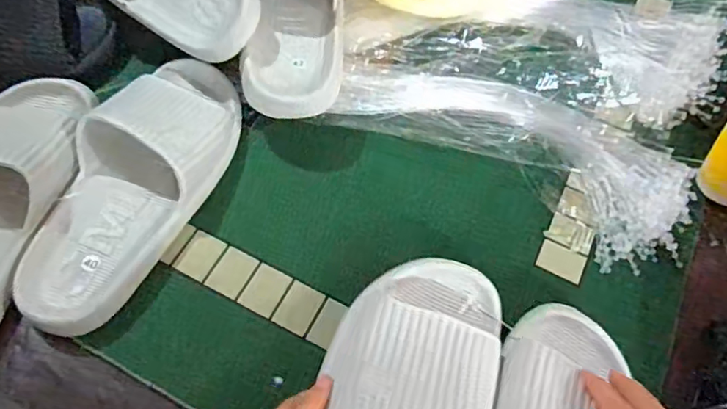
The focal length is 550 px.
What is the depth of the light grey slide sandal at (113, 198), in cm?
45.5
